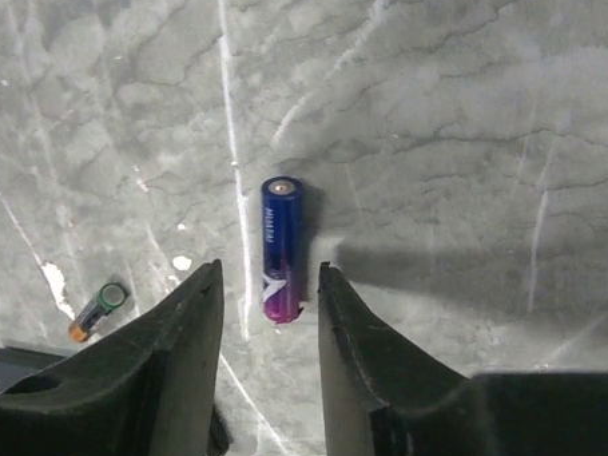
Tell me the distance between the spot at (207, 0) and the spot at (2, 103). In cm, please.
Approximately 10.0 centimetres.
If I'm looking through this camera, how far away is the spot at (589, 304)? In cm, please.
That's 12.5 centimetres.
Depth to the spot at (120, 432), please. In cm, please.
Roughly 6.2 centimetres from the viewpoint.
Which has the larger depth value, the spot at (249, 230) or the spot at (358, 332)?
Farther: the spot at (249, 230)
